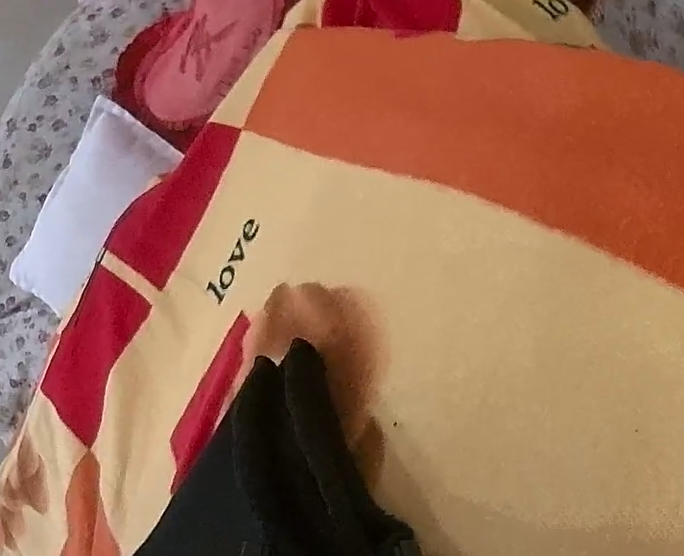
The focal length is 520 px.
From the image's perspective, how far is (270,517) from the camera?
114mm

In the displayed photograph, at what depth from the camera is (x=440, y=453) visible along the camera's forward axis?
12.4cm

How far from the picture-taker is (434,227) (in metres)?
0.17

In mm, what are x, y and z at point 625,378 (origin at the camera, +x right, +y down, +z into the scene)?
(57, 17, 92)

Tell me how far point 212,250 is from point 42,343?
2.755 ft

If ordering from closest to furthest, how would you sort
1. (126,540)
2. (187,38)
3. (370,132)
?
(370,132) < (126,540) < (187,38)

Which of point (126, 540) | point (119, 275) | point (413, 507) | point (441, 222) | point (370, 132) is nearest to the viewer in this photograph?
point (413, 507)

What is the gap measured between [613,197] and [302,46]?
0.27 meters

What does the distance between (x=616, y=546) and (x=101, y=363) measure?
0.37m

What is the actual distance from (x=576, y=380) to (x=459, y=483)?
0.04 m

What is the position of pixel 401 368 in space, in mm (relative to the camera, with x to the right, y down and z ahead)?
(18, 27, 152)

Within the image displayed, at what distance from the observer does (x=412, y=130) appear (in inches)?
8.06

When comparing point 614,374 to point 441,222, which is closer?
point 614,374

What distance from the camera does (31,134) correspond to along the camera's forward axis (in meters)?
0.92

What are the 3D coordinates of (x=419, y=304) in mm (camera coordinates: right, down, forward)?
(24, 8, 158)

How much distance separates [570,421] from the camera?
0.10m

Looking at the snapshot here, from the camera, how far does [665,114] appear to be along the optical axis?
113 mm

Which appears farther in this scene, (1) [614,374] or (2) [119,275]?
(2) [119,275]

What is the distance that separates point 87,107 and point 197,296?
817 millimetres

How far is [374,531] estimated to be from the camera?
0.371 ft

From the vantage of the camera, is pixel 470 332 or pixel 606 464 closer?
pixel 606 464

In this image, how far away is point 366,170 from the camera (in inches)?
8.74

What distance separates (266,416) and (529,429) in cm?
7.4
